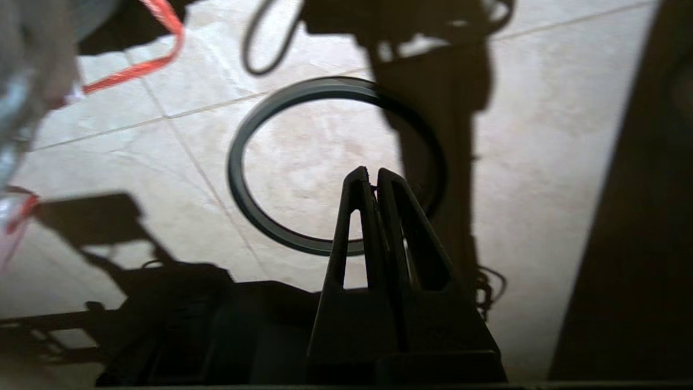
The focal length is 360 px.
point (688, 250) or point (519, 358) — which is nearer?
point (688, 250)

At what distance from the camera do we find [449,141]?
1.338ft

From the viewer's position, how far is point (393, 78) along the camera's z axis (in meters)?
0.360

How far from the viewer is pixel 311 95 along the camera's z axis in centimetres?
36.3

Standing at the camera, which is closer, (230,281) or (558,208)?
(558,208)

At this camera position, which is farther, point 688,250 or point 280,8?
point 688,250

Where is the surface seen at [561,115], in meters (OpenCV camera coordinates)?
(0.234, -0.086, 0.387)

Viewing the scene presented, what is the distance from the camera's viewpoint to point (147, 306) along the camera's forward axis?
0.630m

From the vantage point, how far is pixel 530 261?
1.810ft

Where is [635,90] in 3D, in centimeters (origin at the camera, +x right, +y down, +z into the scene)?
(30.0, -10.9, 36.7)

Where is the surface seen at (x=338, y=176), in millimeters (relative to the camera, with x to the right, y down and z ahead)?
(-10, -23, 440)

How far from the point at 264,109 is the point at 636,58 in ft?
1.228

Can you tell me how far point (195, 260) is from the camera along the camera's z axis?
546 mm

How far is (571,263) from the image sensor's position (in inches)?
21.85

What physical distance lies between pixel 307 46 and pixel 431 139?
0.161 metres

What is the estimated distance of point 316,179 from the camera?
44.3 centimetres

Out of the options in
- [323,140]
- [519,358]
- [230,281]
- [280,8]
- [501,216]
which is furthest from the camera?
[519,358]

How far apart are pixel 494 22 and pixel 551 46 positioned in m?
0.064

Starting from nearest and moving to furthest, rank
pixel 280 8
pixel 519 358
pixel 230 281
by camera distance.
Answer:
pixel 280 8 → pixel 230 281 → pixel 519 358

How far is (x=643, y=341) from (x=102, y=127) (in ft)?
3.332

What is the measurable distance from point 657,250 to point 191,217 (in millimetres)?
688

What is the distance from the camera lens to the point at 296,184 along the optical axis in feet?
1.470

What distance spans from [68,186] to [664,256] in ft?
2.805
